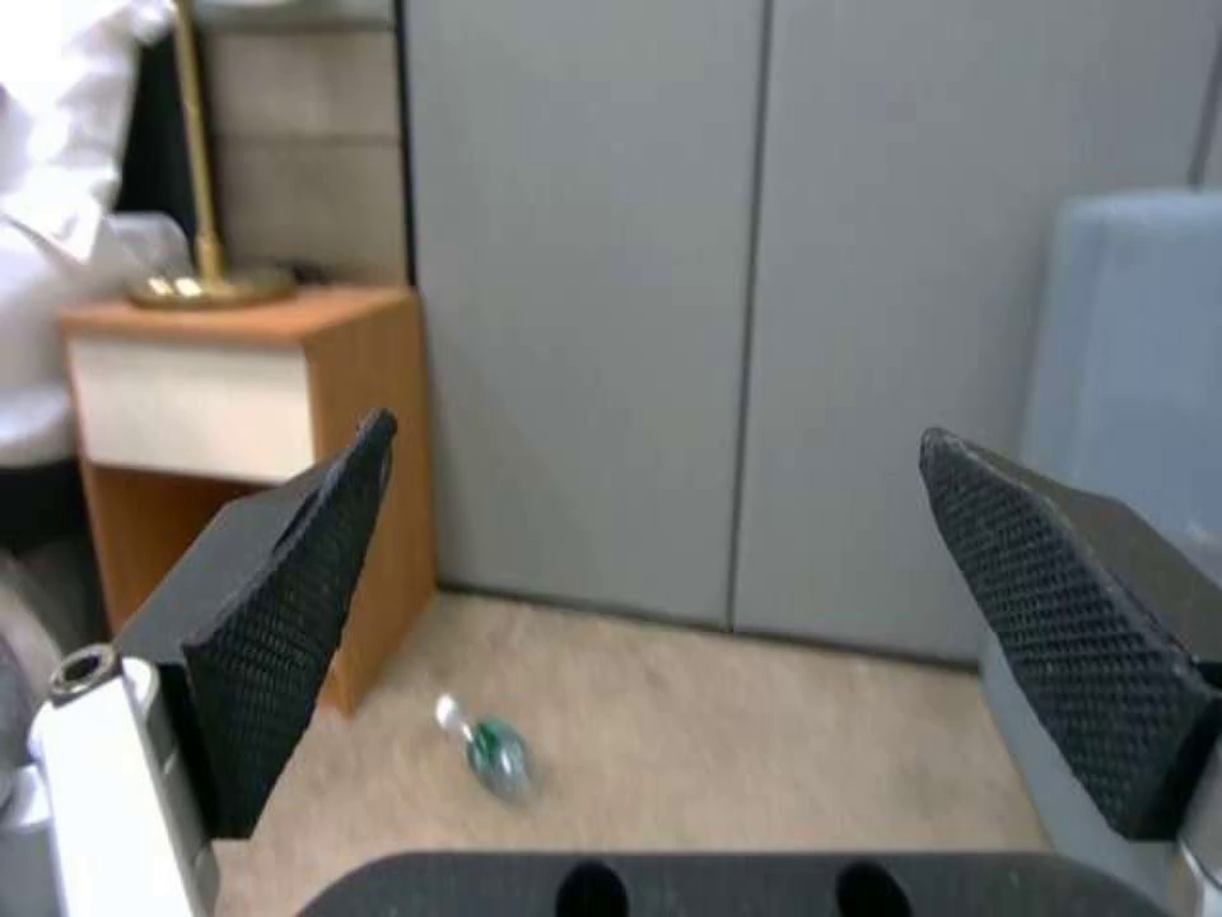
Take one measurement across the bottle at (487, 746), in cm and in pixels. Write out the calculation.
Actual size ≈ 17.0 cm
Opposite edges: (438, 697), (527, 786)
Apparent size = √((527 − 438)² + (786 − 697)²) = 126 px
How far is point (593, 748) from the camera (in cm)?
83.3
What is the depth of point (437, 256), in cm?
100.5
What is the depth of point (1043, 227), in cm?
81.3
